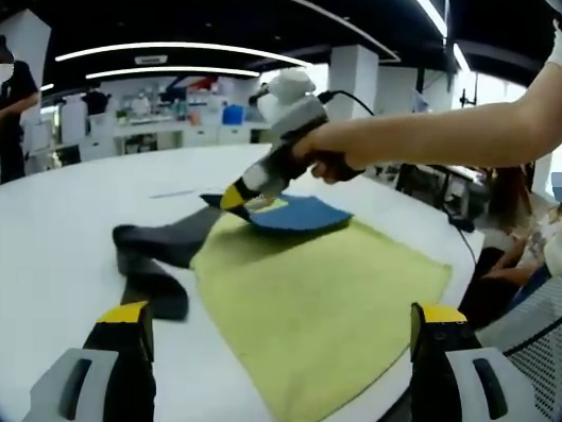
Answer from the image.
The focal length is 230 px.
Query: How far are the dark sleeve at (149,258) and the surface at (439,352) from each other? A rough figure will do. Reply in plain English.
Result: Roughly 328 mm in a straight line.
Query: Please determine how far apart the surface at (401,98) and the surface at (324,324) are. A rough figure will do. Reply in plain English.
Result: My estimate is 5325 mm.
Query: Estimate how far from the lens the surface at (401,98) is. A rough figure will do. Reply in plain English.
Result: Around 4050 mm.
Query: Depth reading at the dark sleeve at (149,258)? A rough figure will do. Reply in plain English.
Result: That's 275 mm.
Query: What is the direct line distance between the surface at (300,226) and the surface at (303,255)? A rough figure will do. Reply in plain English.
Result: ~76 mm
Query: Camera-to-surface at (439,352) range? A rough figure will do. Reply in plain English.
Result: I'd estimate 56 mm.
